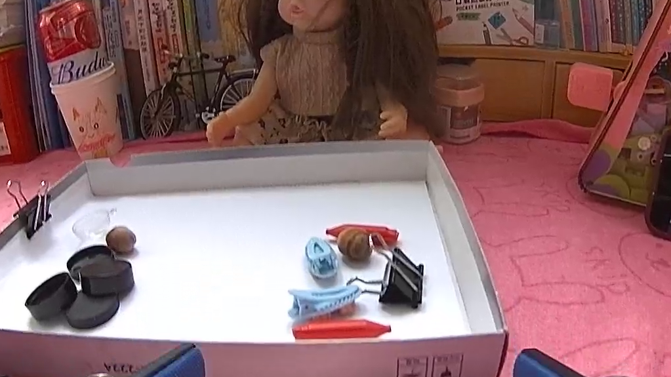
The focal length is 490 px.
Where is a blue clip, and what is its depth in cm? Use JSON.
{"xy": [309, 303], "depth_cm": 24.0}
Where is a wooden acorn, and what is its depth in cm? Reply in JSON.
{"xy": [353, 241], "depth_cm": 28.7}
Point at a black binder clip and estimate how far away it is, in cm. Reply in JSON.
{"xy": [32, 212], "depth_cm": 30.0}
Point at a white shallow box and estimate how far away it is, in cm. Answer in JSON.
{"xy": [225, 223], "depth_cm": 33.7}
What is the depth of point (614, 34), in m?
0.492
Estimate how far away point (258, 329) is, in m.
0.240
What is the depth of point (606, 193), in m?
0.350
